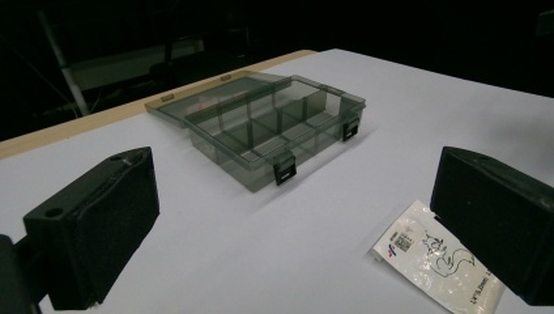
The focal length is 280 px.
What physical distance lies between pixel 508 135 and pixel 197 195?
406mm

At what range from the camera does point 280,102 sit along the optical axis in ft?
1.455

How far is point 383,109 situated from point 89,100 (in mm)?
1807

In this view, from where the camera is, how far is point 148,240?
24.4cm

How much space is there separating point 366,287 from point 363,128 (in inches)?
9.20

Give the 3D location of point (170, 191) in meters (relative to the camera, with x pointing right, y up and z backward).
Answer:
(-0.111, -0.036, -0.294)

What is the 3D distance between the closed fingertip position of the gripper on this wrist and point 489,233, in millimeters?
62

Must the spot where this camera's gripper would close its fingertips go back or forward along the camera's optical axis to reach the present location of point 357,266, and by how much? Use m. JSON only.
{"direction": "forward", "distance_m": 0.112}

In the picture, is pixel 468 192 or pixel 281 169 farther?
pixel 281 169

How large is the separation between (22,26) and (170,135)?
5.378ft

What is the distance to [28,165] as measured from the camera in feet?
1.080

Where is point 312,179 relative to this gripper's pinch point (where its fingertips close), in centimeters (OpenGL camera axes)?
(2.9, -2.3, -19.6)

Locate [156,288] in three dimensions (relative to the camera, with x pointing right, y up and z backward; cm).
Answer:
(-9.0, -9.7, -20.9)

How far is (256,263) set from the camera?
225mm

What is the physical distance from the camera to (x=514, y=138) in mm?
370

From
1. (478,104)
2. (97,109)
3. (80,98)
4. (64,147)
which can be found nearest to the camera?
(64,147)

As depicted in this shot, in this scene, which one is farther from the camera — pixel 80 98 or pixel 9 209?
pixel 80 98

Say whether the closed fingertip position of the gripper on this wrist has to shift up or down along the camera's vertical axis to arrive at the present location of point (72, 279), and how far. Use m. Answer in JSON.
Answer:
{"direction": "down", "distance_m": 0.022}

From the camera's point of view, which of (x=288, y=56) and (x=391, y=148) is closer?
(x=391, y=148)

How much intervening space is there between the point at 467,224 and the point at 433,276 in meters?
0.165

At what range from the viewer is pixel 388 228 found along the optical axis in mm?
247

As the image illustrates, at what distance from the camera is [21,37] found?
1.445 metres

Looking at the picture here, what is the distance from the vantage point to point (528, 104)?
17.64 inches

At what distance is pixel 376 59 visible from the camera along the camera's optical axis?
63.3 cm

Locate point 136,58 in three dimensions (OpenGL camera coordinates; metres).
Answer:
(-0.754, 0.531, -1.513)

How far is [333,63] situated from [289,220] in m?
0.452

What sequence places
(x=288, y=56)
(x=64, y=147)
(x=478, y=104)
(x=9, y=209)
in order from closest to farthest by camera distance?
(x=9, y=209)
(x=64, y=147)
(x=478, y=104)
(x=288, y=56)
